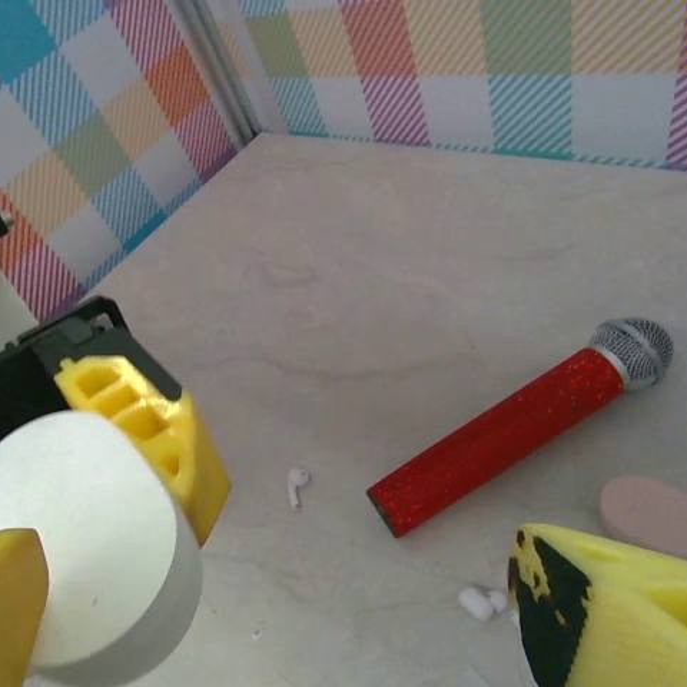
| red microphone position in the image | (517, 437) |
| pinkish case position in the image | (660, 515) |
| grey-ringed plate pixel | can't see any grey-ringed plate |
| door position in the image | can't see any door |
